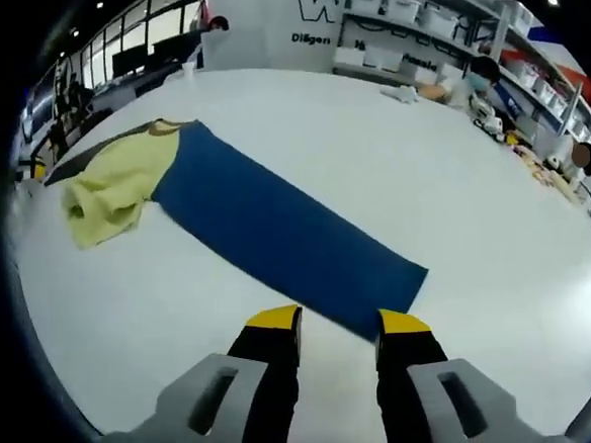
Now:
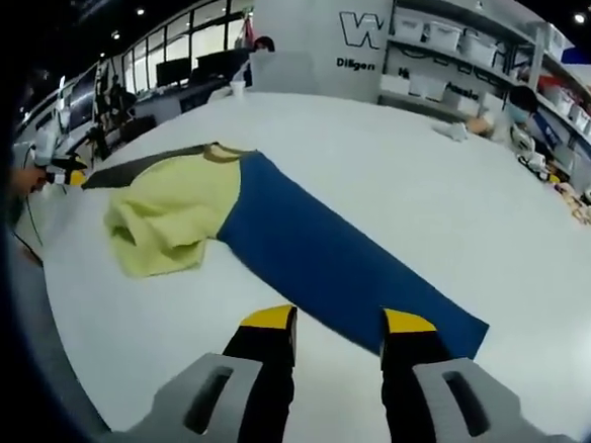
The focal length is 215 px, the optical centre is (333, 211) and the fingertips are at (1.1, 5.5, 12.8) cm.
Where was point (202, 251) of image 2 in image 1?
[139, 213]
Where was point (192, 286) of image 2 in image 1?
[133, 251]
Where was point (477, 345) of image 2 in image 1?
[417, 294]
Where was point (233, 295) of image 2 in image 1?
[173, 258]
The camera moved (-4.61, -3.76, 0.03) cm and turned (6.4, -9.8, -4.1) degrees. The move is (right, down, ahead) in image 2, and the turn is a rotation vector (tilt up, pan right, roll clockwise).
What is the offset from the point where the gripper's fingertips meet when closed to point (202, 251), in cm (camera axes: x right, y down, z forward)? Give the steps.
Match in image 1: (139, 213)
Lens distortion: too large to triangulate
Estimated depth ≈ 20.9 cm
Right of the camera ≈ -14.9 cm
Down from the camera ≈ 4.6 cm
From the fingertips = (right, down, depth) - fingertips = (-14.9, 4.6, 20.9) - (1.1, 5.5, 12.8) = (-16.0, -0.9, 8.1) cm
Between the fingers? no
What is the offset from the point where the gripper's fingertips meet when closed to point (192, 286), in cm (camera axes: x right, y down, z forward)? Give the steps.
Match in image 1: (133, 251)
Lens distortion: too large to triangulate
Estimated depth ≈ 17.6 cm
Right of the camera ≈ -14.4 cm
Down from the camera ≈ 7.7 cm
From the fingertips = (right, down, depth) - fingertips = (-14.4, 7.7, 17.6) - (1.1, 5.5, 12.8) = (-15.5, 2.2, 4.8) cm
Between the fingers? no
